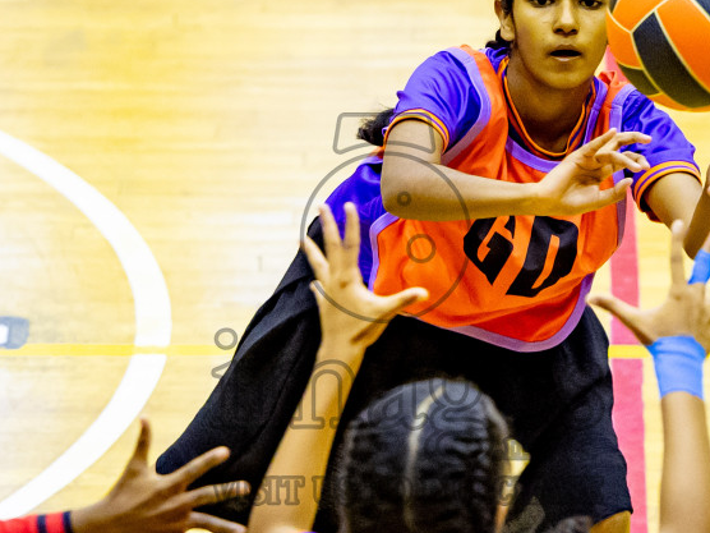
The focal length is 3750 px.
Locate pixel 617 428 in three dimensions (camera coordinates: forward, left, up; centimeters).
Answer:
(1013, -71, -44)

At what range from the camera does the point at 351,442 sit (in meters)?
5.15

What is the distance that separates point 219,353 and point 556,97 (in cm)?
360

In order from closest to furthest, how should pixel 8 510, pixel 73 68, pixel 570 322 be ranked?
pixel 570 322
pixel 8 510
pixel 73 68

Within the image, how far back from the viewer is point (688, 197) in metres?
7.01

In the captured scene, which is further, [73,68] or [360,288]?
[73,68]

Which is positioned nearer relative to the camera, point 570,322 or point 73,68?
point 570,322

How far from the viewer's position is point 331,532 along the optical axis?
7.32 m

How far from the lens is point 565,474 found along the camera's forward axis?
7253 mm

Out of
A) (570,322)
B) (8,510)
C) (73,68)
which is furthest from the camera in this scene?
(73,68)

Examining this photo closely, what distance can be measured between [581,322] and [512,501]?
1.33 feet

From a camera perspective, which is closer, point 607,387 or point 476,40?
point 607,387

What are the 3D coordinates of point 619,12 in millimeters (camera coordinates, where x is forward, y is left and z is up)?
(7918, -560, 537)

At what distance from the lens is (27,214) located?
37.7 ft

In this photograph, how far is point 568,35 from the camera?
6.81 meters

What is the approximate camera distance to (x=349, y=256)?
563 centimetres

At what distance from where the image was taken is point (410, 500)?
4.95 metres

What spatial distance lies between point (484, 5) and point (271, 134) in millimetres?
1236

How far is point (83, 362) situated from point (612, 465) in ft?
11.5

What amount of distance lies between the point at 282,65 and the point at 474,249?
5.74 m

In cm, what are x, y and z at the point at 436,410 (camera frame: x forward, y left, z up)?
(504, -11, -19)

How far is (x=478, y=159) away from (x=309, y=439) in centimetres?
149

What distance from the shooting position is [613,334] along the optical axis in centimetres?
1082
